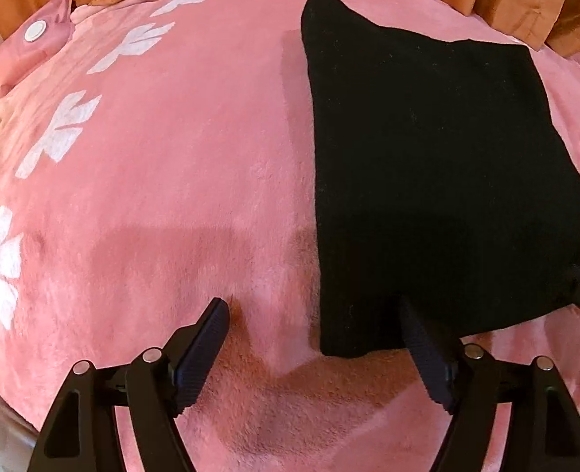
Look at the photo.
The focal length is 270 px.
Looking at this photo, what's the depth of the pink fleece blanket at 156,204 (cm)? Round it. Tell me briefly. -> Approximately 14 centimeters.
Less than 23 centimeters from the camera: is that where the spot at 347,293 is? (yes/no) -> yes
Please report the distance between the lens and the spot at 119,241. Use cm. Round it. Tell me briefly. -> Estimated at 13 centimeters.
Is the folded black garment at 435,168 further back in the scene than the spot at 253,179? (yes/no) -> no
